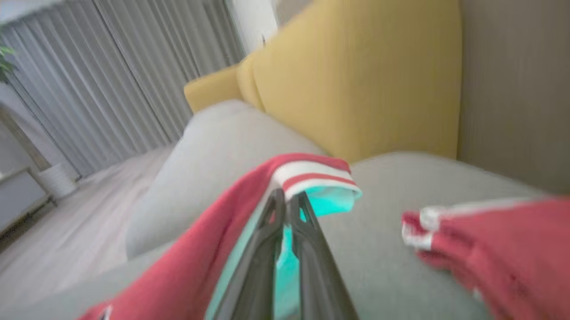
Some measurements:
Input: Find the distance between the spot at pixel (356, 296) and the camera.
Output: Its depth is about 185 millimetres.
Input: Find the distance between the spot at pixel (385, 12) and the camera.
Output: Its depth is about 377 millimetres.
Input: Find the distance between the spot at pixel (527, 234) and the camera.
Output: Its depth is about 143 millimetres.
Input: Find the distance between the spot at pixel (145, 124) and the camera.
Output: Its depth is about 3189 millimetres.
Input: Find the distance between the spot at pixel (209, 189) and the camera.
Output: Its depth is about 533 millimetres.
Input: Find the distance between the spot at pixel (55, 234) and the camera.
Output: Its depth is about 1587 millimetres.
